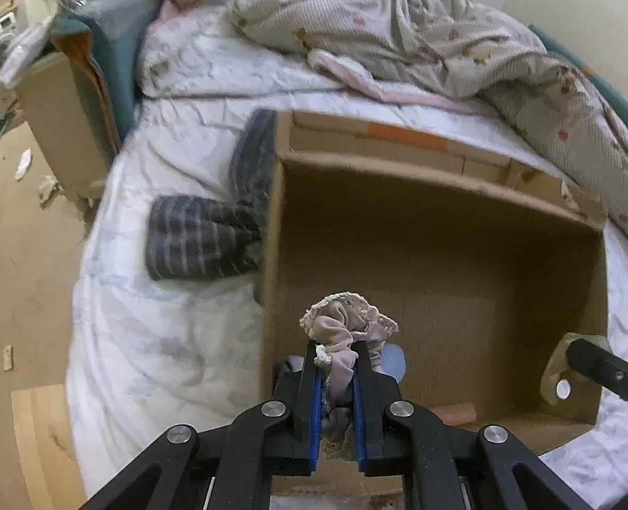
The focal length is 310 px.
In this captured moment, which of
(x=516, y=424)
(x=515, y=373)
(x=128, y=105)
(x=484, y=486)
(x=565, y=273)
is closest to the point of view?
(x=484, y=486)

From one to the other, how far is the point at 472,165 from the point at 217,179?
0.313 metres

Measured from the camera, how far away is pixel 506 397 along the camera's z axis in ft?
0.799

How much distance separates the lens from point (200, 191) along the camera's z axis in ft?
1.102

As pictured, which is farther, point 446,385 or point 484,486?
point 446,385

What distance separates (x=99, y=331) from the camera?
0.236 m

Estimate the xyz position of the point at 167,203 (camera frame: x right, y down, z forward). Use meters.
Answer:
(-0.153, -0.055, 0.293)

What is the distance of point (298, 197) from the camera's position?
0.666 ft

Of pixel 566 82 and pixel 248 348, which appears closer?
pixel 248 348

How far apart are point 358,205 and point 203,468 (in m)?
0.186

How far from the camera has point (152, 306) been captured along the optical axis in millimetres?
256

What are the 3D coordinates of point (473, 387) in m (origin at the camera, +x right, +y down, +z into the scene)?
(0.149, 0.125, 0.244)

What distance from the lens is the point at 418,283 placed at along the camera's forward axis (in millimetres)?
261

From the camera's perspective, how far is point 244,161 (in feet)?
1.090

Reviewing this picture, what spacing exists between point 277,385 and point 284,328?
149 millimetres

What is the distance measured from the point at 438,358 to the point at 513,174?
261 mm

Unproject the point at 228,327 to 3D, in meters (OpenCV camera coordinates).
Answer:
(-0.076, 0.064, 0.260)

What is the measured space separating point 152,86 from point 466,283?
1.814 ft

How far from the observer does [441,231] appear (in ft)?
0.825

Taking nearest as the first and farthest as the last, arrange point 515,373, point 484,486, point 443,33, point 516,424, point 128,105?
1. point 484,486
2. point 516,424
3. point 515,373
4. point 128,105
5. point 443,33

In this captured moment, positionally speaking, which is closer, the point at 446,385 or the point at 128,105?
the point at 446,385

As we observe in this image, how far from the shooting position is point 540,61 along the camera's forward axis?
397mm
